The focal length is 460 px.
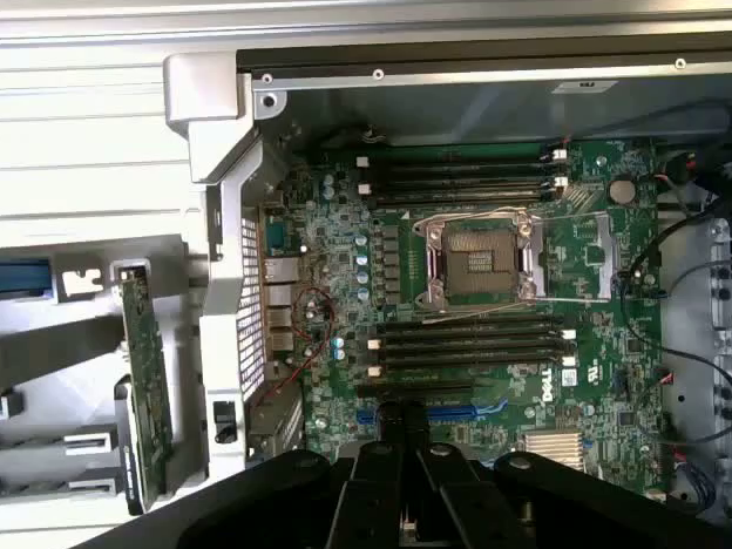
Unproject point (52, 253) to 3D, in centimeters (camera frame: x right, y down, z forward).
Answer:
(-22.9, -1.5, 33.4)

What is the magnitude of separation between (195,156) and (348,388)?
0.715ft

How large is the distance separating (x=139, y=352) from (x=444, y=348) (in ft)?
0.72

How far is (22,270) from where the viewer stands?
0.31 m

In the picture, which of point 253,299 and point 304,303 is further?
point 304,303

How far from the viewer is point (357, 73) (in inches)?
8.22

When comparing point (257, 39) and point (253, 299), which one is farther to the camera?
point (257, 39)

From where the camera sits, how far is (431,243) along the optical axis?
0.36 m

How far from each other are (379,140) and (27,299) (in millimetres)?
277

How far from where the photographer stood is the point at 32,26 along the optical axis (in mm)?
374

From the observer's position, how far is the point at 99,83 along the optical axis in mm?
375

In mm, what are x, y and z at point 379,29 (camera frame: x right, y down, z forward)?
(11, -197, 372)

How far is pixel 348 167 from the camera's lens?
1.177 feet

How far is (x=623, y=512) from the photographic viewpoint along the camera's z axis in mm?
82

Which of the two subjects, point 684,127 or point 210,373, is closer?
point 210,373

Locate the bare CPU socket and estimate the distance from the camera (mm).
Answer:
(482,262), 359 mm

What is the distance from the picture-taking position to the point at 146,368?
315 millimetres

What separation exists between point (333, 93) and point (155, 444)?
0.868 feet
